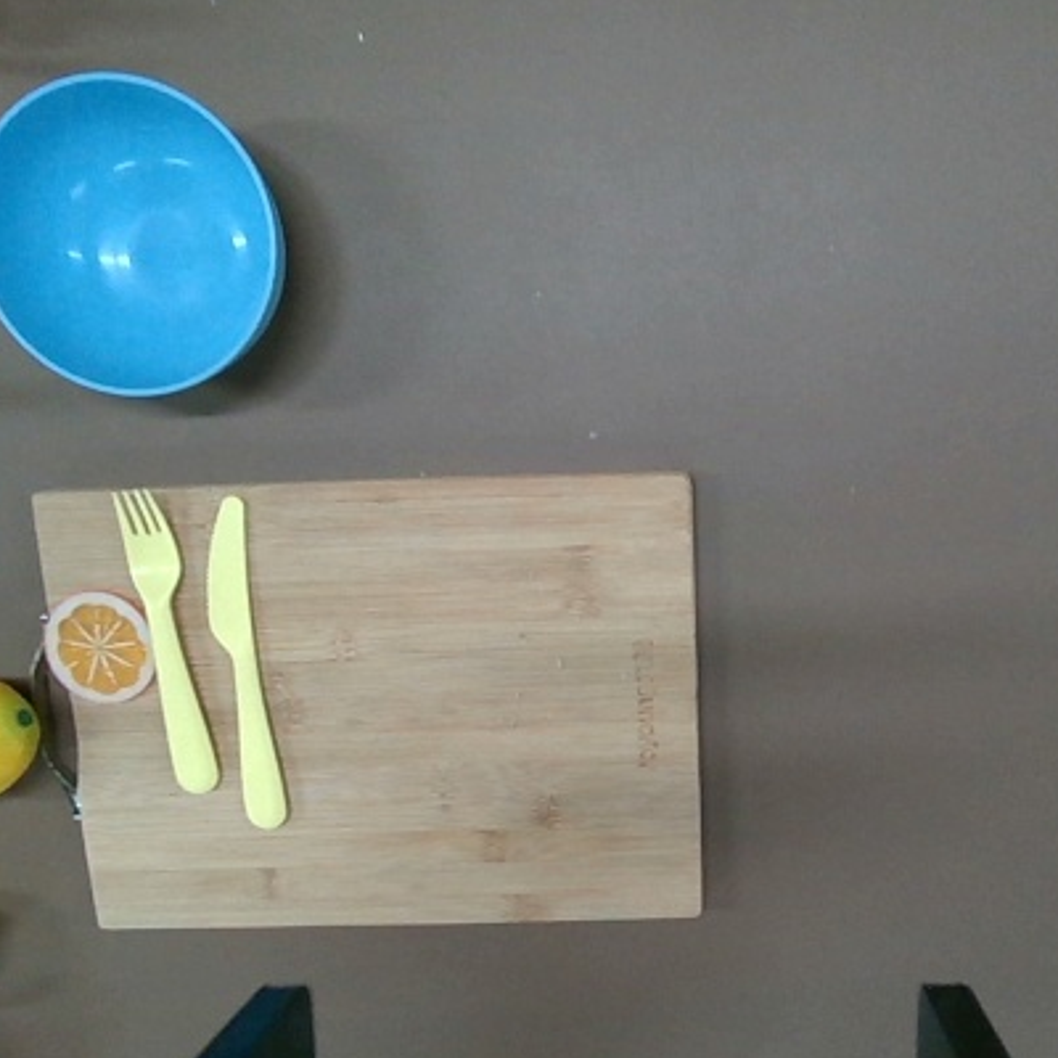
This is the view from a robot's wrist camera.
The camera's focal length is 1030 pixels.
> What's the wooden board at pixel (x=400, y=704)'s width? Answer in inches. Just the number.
9.4
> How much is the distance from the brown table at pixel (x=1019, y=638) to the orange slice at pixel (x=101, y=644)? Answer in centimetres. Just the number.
47.6
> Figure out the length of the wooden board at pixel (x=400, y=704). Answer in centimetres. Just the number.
35.1
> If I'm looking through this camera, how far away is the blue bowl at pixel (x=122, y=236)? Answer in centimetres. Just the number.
48.6
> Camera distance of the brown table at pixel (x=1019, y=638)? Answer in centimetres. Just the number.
54.0
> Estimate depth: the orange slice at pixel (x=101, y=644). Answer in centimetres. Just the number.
52.2
